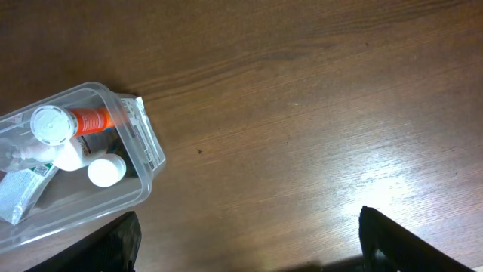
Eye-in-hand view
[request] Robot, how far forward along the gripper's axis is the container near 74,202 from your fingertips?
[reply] 219 millimeters
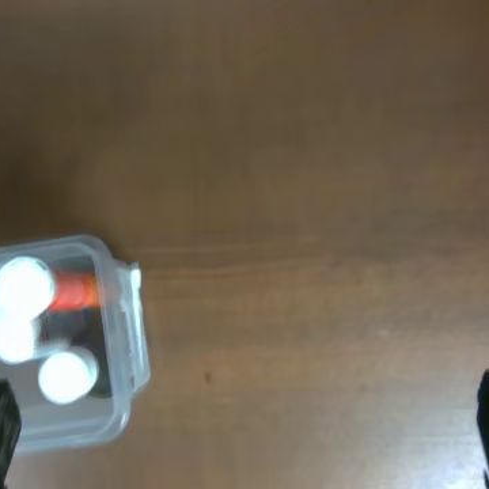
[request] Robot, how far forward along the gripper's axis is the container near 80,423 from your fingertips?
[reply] 145 millimeters
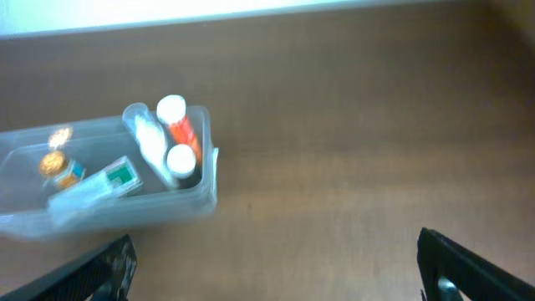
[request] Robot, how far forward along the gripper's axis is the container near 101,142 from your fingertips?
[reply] 315 millimeters
